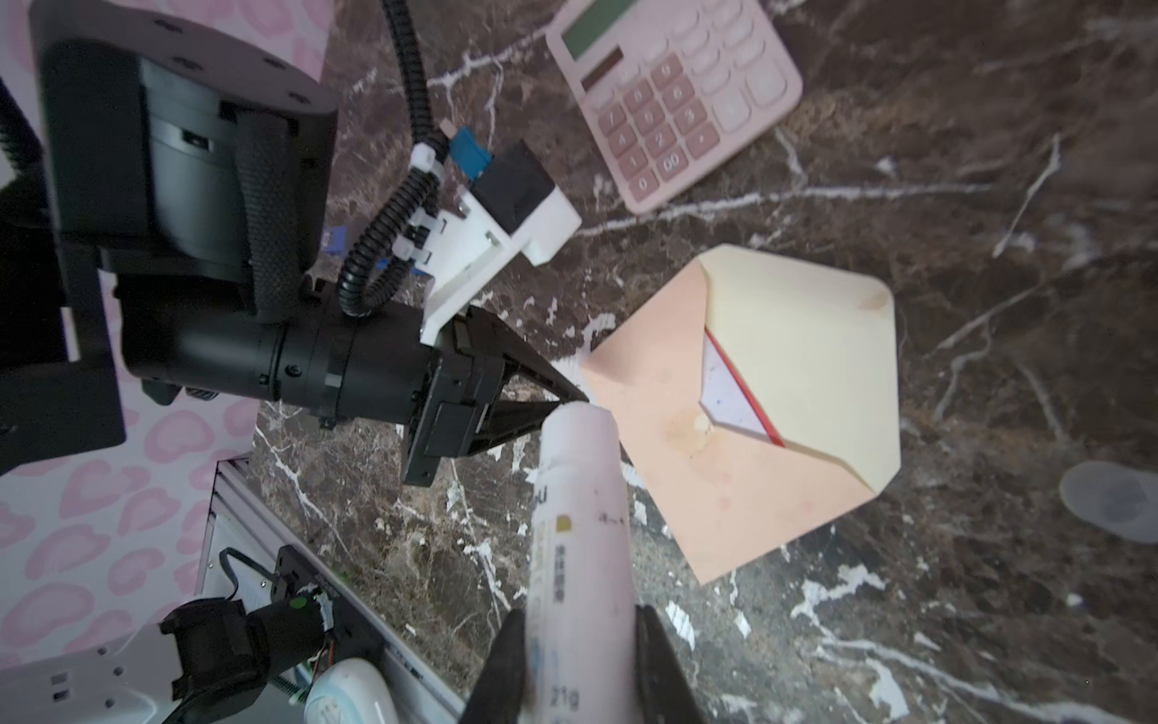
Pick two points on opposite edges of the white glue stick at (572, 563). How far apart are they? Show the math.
Real size ≈ 2.2 cm
Edge pixels: (531, 563), (631, 563)
Size in pixels = 631 - 531 = 100 px
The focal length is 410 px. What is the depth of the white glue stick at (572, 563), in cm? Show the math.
Distance = focal length × real size / size in pixels = 410 × 2.2 / 100 = 9.0 cm
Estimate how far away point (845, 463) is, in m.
0.222
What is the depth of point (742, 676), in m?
0.244
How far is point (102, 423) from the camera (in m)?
0.131
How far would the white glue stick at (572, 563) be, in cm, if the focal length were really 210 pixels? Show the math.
Distance = focal length × real size / size in pixels = 210 × 2.2 / 100 = 4.6 cm
